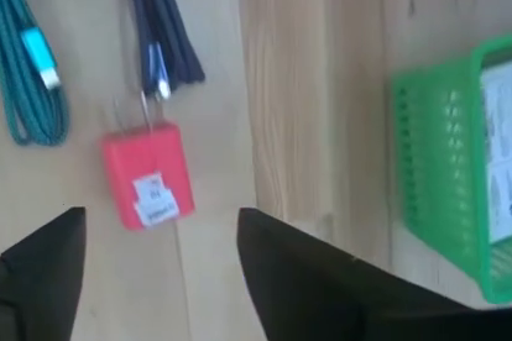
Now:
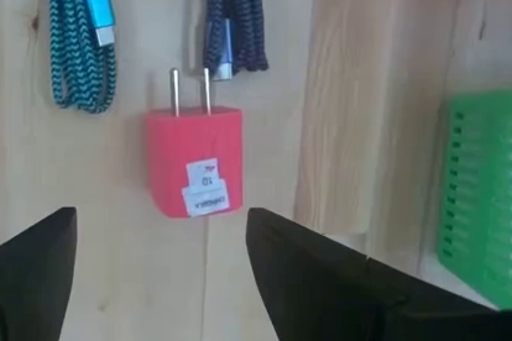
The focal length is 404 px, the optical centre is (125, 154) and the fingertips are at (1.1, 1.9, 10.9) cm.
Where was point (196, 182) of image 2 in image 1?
[145, 196]
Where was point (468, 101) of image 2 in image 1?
[405, 78]
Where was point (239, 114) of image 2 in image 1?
[176, 129]
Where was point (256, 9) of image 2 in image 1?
[179, 29]
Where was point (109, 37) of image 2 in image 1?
[53, 78]
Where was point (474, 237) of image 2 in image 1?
[431, 205]
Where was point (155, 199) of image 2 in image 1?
[117, 214]
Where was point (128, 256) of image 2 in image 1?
[106, 267]
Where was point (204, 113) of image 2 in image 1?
[147, 131]
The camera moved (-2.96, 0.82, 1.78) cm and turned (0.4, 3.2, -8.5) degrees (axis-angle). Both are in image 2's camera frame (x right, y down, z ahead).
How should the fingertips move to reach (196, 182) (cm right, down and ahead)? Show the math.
Same point in image 1: (145, 196)
Lens distortion: small
Without the rotation = (145, 196) rotated by (-0.4, -3.2, 8.5) degrees = (116, 200)
Disparity in x = 116 − 196 = -80 px
Pixels from centre = 116 − 125 = -9 px
Depth = (focal length × move right − pixels from centre × move ahead) / disparity = (404 × (-2.96) − (-9) × 1.78) / (-80) = (-1195.84 − (-16.02)) / (-80) = -1179.82 / (-80) = 14.7 cm
Right of the camera = (x − centre x) × depth / focal length = (196 − 125) × 14.7 / 404 = 2.6 cm
Down from the camera = (y − centre y) × depth / focal length = (182 − 154) × 14.7 / 404 = 1.0 cm
Offset = (right, down, depth) − fingertips = (2.6, 1.0, 14.7) − (1.1, 1.9, 10.9) = (1.5, -0.9, 3.8) cm
If I closed now, would that point be between the fingertips? no
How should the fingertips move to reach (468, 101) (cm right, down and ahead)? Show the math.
Same point in image 1: (405, 78)
Lens distortion: small
Without the rotation = (405, 78) rotated by (-0.4, -3.2, 8.5) degrees = (380, 123)
Disparity in x = 380 − 468 = -88 px
Pixels from centre = 380 − 125 = 255 px
Depth = (focal length × move right − pixels from centre × move ahead) / disparity = (404 × (-2.96) − 255 × 1.78) / (-88) = (-1195.84 − 453.9) / (-88) = -1649.74 / (-88) = 18.7 cm
Right of the camera ≈ 16.1 cm
Down from the camera ≈ -2.5 cm
Offset = (right, down, depth) − fingertips = (16.1, -2.5, 18.7) − (1.1, 1.9, 10.9) = (15.0, -4.4, 7.8) cm
If I closed now, would that point be between the fingertips? no
